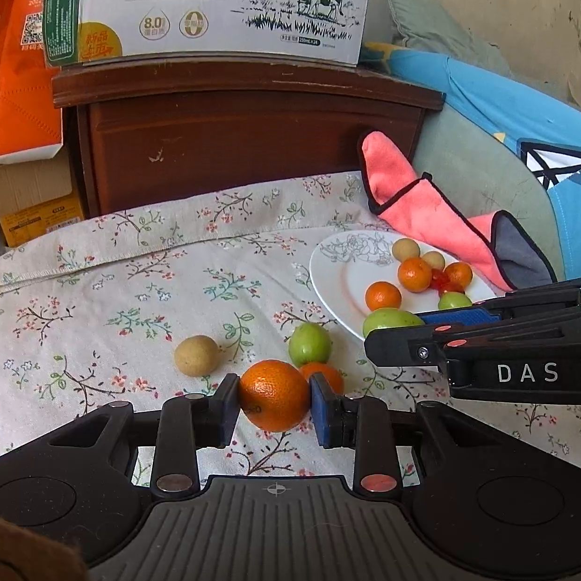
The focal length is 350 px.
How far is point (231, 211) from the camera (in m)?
0.344
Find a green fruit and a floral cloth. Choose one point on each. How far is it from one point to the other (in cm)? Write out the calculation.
Green fruit: at (309, 344), depth ≈ 22.6 cm
Floral cloth: at (73, 323), depth ≈ 23.9 cm
Offset in the image plane ≈ 18.1 cm
Depth offset = 23.9 − 22.6 = 1.3 cm
Straight-line distance = √(offset in the image plane² + depth offset²) = √(18.1² + 1.3²) = 18.1 cm
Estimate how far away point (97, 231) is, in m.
0.293
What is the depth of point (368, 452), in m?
0.072
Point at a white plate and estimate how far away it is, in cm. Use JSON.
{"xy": [348, 262], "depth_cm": 33.4}
